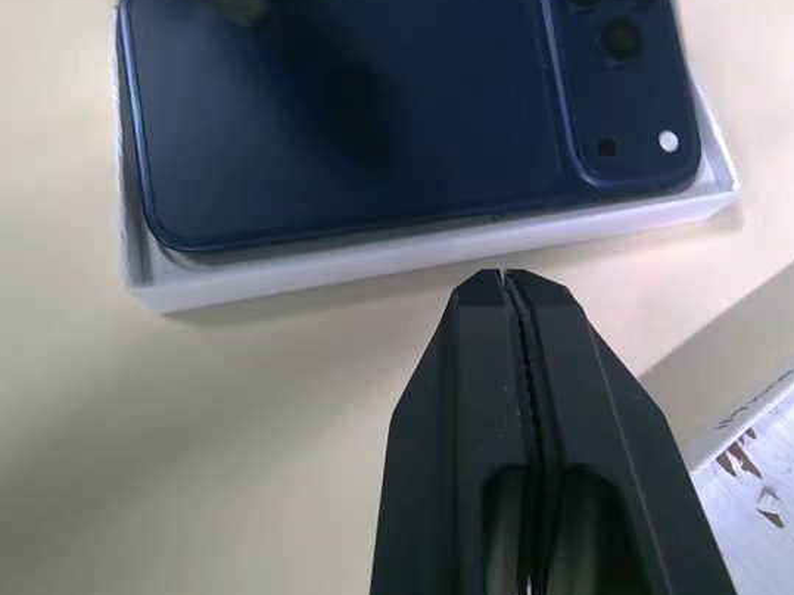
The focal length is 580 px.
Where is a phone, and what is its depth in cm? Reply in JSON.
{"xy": [569, 33], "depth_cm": 15.7}
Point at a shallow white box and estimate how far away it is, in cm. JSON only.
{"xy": [170, 280], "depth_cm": 13.5}
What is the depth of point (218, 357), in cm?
13.9
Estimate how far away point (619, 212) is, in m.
0.160
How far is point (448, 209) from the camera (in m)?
0.142
